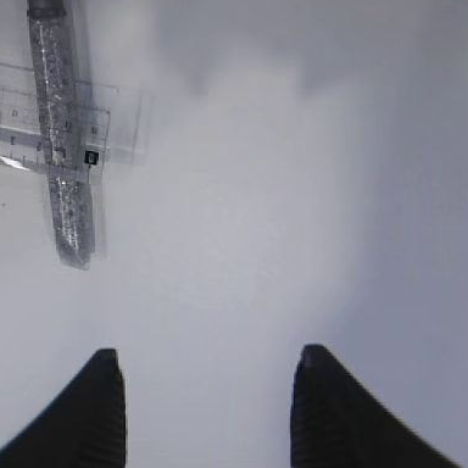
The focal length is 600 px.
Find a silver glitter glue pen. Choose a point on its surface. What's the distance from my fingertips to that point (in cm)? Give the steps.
Where the fingertips would meet: pixel (205, 364), depth ≈ 12.1 cm
Silver glitter glue pen: pixel (50, 33), depth ≈ 21.5 cm
Ahead = object depth - fingertip depth = 21.5 - 12.1 = 9.4 cm
Right of the fingertips ≈ -5.6 cm
Down from the fingertips ≈ -9.9 cm
Distance = sqrt(ahead^2 + right^2 + down^2) = sqrt(9.4^2 + (-5.6)^2 + (-9.9)^2) = 14.8 cm
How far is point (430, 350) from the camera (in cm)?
25.8
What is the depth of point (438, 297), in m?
0.25
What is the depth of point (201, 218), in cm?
24.7
